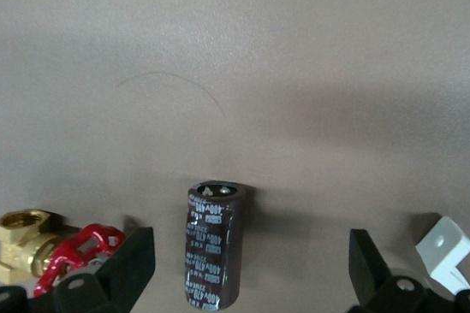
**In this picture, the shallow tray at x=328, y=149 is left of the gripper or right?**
I can't spot any shallow tray.

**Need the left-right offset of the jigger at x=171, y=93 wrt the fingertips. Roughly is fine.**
I don't see any jigger in this image.

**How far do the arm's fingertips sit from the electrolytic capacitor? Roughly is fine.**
I'd put it at 2 cm.

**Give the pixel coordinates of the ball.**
I can't find the ball in this picture.

